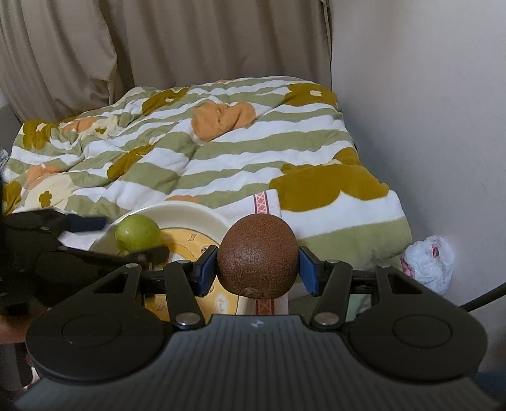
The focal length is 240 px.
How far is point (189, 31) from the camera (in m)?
0.976
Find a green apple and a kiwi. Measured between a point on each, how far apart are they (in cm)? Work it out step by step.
Green apple: pixel (138, 233), depth ≈ 21.0 cm
Kiwi: pixel (257, 256), depth ≈ 11.9 cm
Gap in the image plane ≈ 11.7 cm
Depth gap = 21.0 - 11.9 = 9.1 cm
Straight-line distance = √(gap in the image plane² + depth gap²) = √(11.7² + 9.1²) = 14.8 cm
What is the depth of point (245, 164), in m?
0.620
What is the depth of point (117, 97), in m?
1.109
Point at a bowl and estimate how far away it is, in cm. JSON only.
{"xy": [190, 227], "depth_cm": 25.7}
